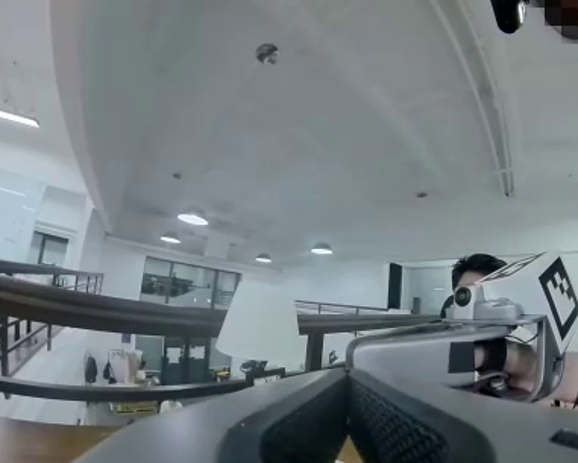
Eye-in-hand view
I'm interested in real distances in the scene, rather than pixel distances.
How far is the point at (x=454, y=193) from the point at (x=225, y=292)? Roughly is fine. Say it as you would aloud. Twenty feet
How far is the point at (x=478, y=234) from the point at (x=457, y=214)? Roughly is fine. Say it as you would aloud. Two feet
How far is the point at (x=384, y=172) from the point at (x=419, y=119)? Roughly is fine. Say it as you would aloud. Four feet
How far is the point at (x=384, y=172) from where the picture was taken? Roughly is fine. Say it as you would aloud. Twelve feet
The point at (x=457, y=214) vs the point at (x=548, y=263): is the first one nearer the camera? (Y/N) N
For this image, is the point at (x=419, y=119) less than 4.2 feet away from the camera? (Y/N) N
